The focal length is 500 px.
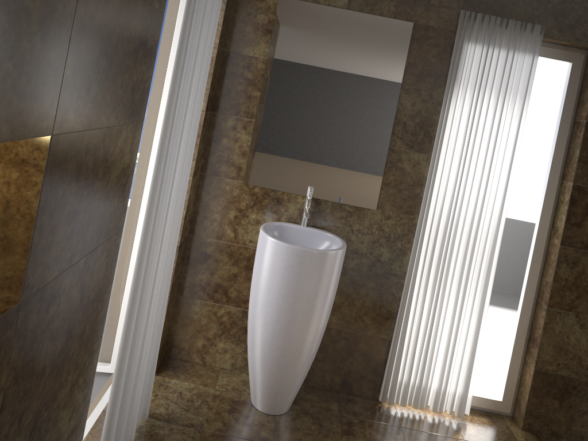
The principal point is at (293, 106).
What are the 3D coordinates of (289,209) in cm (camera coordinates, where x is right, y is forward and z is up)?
(-2, 282, -58)

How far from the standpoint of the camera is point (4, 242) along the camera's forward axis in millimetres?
1031

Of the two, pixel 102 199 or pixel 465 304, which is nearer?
pixel 102 199

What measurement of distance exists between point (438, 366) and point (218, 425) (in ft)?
4.09

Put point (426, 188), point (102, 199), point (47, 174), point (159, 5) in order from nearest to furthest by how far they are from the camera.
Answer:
point (47, 174) < point (102, 199) < point (159, 5) < point (426, 188)

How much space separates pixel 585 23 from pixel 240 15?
1930mm

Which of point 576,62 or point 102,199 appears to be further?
point 576,62

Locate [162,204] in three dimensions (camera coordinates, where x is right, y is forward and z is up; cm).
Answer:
(-49, 187, -37)

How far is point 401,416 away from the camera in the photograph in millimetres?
2719

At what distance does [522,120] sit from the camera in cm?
278

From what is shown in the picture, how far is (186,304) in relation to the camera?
9.31 ft

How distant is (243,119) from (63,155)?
1.73 m

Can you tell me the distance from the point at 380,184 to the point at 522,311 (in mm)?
1145

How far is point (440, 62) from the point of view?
2.79 meters

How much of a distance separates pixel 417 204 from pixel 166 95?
1506 mm

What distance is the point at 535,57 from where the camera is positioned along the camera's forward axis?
9.09 feet

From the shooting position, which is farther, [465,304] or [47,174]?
[465,304]

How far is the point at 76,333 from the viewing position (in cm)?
139

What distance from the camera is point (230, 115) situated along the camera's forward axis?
9.24 ft

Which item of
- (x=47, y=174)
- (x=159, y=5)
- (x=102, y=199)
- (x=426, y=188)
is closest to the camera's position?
(x=47, y=174)

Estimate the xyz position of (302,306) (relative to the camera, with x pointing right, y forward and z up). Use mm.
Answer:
(43, 2386, -964)

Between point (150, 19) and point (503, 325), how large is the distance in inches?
169

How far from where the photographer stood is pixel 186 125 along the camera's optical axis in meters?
2.08
